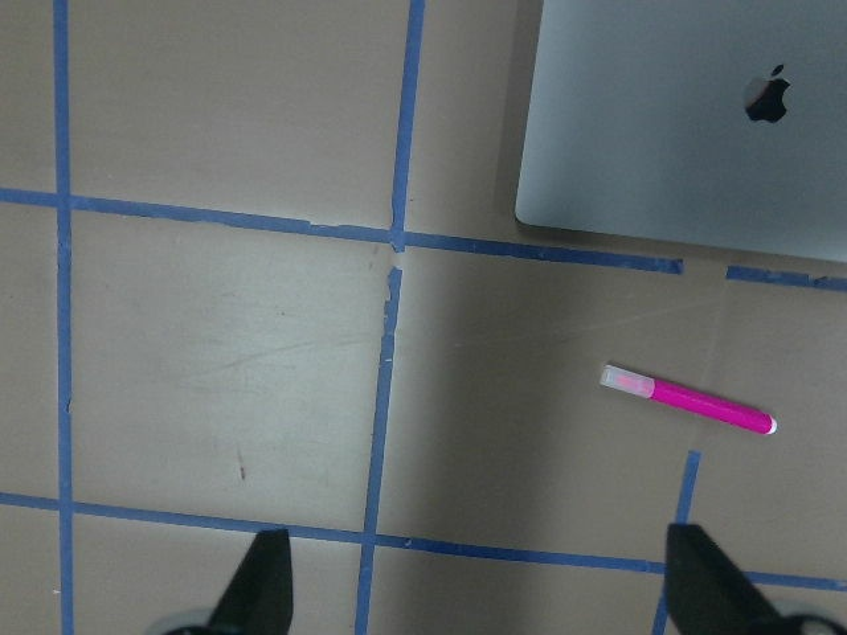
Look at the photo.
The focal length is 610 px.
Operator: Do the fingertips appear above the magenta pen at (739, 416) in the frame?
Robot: no
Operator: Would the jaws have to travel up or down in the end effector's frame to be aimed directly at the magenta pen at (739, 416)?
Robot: down
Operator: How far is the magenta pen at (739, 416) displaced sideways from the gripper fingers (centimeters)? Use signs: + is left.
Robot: -22
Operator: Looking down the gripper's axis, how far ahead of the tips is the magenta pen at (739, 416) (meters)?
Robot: 0.30
